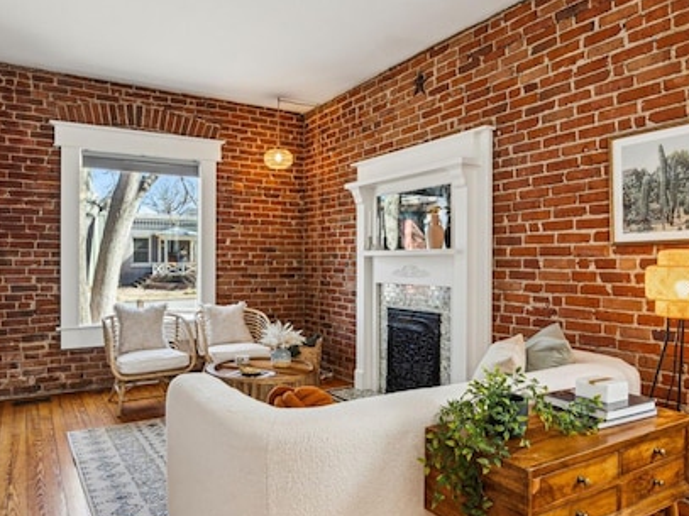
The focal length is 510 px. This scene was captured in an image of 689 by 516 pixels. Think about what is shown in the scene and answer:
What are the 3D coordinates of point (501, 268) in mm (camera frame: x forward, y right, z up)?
(3698, 1090, -76)

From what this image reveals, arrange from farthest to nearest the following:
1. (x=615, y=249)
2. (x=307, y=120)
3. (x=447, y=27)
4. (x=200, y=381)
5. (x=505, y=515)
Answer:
1. (x=307, y=120)
2. (x=447, y=27)
3. (x=615, y=249)
4. (x=200, y=381)
5. (x=505, y=515)

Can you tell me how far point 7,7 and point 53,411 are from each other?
10.0 feet

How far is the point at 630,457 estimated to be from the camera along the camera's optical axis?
5.65 ft

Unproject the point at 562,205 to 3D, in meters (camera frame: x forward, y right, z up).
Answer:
(3.31, 1.34, 0.32)

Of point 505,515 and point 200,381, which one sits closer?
point 505,515

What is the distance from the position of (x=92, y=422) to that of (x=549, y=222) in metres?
3.58

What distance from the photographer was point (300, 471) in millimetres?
1483

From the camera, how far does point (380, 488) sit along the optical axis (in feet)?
5.36

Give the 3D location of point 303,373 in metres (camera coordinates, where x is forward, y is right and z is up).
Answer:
(3.54, -0.29, -0.80)

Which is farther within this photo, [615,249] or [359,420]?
[615,249]

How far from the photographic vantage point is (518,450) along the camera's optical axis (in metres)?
1.53

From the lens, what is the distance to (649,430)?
70.0 inches

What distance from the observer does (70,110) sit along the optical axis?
4.63 metres

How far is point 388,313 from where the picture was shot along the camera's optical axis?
15.5ft

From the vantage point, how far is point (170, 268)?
207 inches

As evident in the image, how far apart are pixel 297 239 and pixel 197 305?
1378 mm

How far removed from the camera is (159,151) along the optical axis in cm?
507

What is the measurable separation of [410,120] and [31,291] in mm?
3689

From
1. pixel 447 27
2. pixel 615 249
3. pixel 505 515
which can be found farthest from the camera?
pixel 447 27

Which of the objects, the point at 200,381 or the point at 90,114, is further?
the point at 90,114

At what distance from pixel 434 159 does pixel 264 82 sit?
1900mm

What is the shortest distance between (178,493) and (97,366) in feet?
10.5
